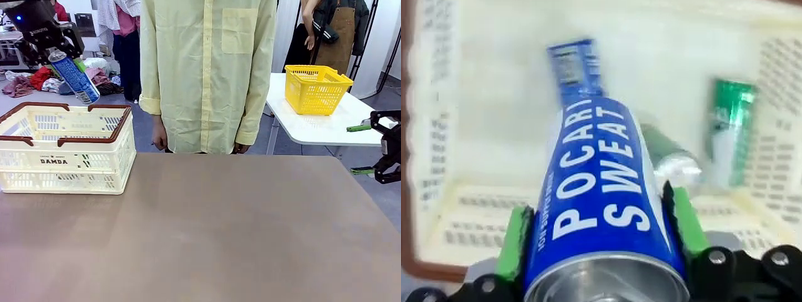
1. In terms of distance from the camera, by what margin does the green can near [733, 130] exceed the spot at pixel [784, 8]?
around 17.0 cm
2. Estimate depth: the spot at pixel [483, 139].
around 46.9 cm
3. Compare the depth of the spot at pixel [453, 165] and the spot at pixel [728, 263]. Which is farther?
the spot at pixel [453, 165]
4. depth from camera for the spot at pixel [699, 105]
around 49.9 cm
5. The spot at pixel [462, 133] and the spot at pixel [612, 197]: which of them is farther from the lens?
the spot at pixel [462, 133]
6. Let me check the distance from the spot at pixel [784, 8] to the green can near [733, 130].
around 19.3 cm
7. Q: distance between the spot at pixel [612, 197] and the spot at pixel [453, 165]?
around 38.6 cm
